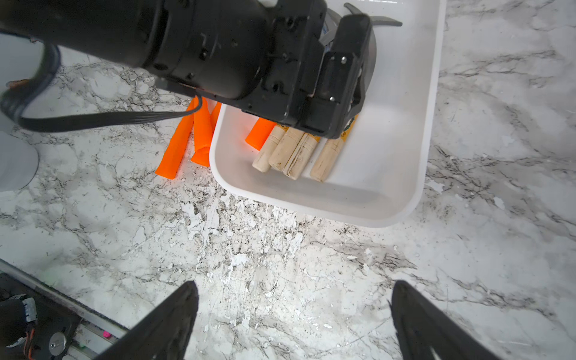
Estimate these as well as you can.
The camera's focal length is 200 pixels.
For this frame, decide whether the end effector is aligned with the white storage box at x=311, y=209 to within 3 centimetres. No
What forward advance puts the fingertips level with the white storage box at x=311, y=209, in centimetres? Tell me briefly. 12.8 centimetres or so.
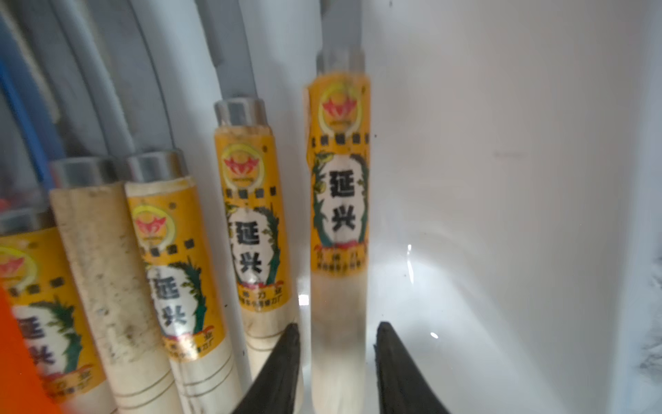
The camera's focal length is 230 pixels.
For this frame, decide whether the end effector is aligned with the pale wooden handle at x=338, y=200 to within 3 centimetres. No
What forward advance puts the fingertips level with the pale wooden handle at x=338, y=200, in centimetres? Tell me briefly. 1.1 centimetres or so.
